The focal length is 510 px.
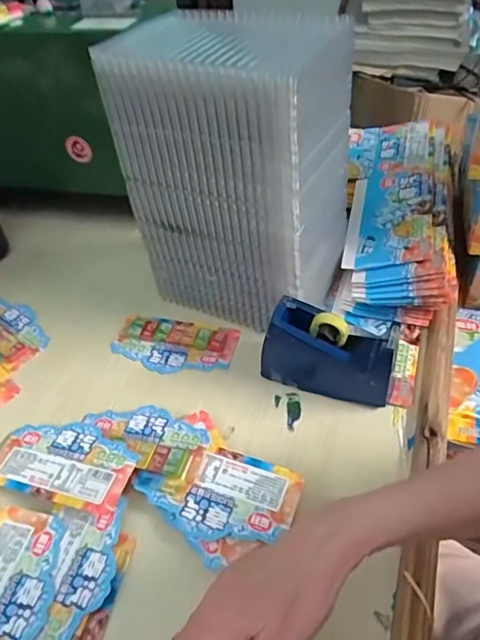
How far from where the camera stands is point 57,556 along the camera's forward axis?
441 mm

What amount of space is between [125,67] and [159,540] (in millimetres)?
412

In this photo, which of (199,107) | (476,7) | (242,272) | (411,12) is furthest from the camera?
(476,7)

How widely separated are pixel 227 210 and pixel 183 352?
186 millimetres

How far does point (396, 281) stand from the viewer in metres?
0.580

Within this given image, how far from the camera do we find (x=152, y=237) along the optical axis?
577 millimetres

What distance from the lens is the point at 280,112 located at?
0.404 metres

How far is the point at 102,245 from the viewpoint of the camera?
2.406 ft

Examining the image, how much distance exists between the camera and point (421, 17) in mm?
1649

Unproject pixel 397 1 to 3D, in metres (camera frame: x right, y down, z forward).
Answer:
(0.538, -1.088, 1.712)

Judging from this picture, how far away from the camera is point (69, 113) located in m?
0.837

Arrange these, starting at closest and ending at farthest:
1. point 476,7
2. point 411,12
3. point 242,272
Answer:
point 242,272
point 411,12
point 476,7

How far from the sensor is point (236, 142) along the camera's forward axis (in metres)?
0.442

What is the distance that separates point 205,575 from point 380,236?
16.63 inches

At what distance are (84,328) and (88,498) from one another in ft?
0.776

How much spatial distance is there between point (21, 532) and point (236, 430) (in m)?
0.211

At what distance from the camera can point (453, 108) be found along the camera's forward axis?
34.68 inches

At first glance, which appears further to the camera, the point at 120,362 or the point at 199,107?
the point at 120,362

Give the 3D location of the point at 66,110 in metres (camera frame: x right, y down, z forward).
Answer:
(-0.283, -0.341, 0.836)

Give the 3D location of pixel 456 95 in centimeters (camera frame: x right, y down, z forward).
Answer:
(37.8, -39.2, 87.6)

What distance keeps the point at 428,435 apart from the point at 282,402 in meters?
0.149

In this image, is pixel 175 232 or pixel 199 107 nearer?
pixel 199 107

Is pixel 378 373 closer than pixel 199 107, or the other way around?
pixel 199 107
